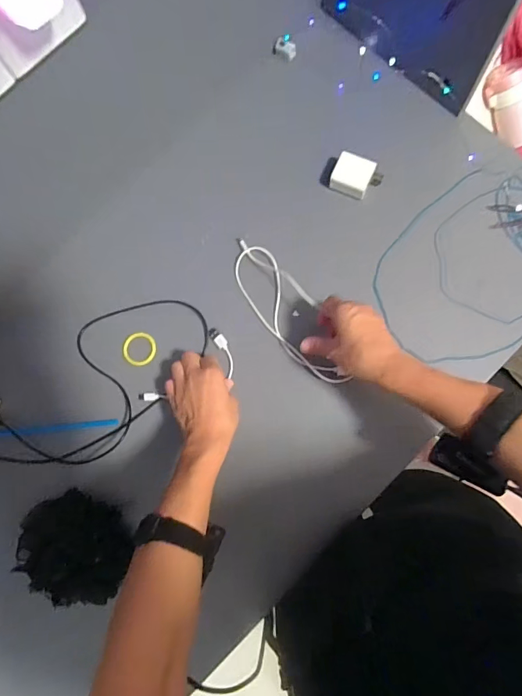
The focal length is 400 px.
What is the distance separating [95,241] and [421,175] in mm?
479

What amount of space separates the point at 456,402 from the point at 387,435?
0.150 meters

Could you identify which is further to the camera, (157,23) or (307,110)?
(307,110)

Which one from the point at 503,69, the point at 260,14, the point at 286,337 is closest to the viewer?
the point at 286,337

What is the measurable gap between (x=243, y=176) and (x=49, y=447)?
1.599ft

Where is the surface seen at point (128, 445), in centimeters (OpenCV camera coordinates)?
(-16.4, 12.4, 50.1)

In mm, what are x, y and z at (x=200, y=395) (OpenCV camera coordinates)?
(-66, 55, 445)

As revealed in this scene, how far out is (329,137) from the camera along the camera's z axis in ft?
2.126

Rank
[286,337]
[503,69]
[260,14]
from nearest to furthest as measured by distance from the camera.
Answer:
[286,337] → [260,14] → [503,69]

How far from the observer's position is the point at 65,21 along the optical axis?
1.308 ft

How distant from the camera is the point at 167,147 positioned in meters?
0.615

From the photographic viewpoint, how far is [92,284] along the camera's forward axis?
60.0cm

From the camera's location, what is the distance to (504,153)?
0.535m

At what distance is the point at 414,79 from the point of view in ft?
1.903

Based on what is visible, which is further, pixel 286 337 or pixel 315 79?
pixel 315 79

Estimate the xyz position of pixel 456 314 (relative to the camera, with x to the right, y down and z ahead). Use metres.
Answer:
(0.250, -0.040, 0.511)

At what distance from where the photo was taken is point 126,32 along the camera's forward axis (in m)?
0.539

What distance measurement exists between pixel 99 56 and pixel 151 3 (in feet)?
0.309

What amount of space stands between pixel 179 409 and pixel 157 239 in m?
0.306

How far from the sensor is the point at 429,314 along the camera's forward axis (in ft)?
1.733

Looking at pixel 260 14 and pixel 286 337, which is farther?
pixel 260 14

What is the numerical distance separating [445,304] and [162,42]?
1.643ft

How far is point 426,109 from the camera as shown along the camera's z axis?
58.1 cm
